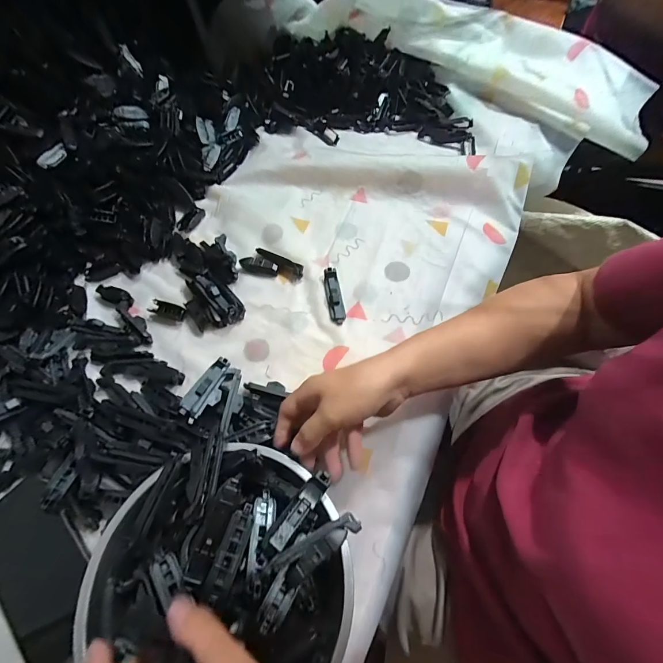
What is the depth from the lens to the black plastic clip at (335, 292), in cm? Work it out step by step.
Edge pixels: (327, 267), (340, 325)
Actual size parallel to the image plane ≈ 7.4 cm
Size in the image = √((340 - 327)² + (325 - 267)²) = 59 px
Focal length ≈ 360 px
Distance from the camera = focal length × actual size / size in the image = 360 × 7.4 / 59 = 45.2 cm
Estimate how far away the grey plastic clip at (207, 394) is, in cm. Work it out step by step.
Edge pixels: (229, 362), (182, 414)
Actual size parallel to the image plane ≈ 7.7 cm
Size in the image = √((229 - 182)² + (414 - 362)²) = 70 px
Distance from the camera = focal length × actual size / size in the image = 360 × 7.7 / 70 = 39.6 cm
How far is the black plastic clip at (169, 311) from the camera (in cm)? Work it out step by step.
Edge pixels: (148, 309), (183, 320)
Actual size parallel to the image plane ≈ 4.7 cm
Size in the image = √((183 - 148)² + (320 - 309)²) = 37 px
Distance from the camera = focal length × actual size / size in the image = 360 × 4.7 / 37 = 45.7 cm
